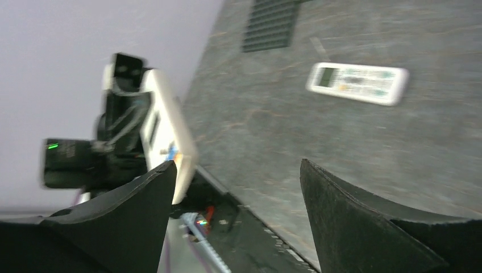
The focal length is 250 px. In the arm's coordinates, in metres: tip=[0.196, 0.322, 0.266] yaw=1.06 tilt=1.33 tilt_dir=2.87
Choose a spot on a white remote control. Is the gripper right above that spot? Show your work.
White remote control: at (367, 83)
Spot straight below the gripper: (373, 196)
Error right in the image ≈ 0.027 m, after correcting for the viewing angle (in raw pixels, the point is left of the landing spot)
Error up in the image ≈ 0.146 m
Image right, in the arm's axes = (cos(yaw), sin(yaw)) = (cos(1.06), sin(1.06)) = (0.489, 0.872)
Image up, in the arm's axes = (-sin(yaw), cos(yaw)) = (-0.872, 0.489)
Move = error right × image right + error up × image up = 0.027 × (0.489, 0.872) + 0.146 × (-0.872, 0.489) = (-0.114, 0.095) m
Target = tip + move = (0.196, 0.322) + (-0.114, 0.095) = (0.082, 0.417) m
Length of the move = √((-0.114)² + 0.095²) = 0.148 m
Lined up (within 0.02 m)? 0.148 ≥ 0.02, so no
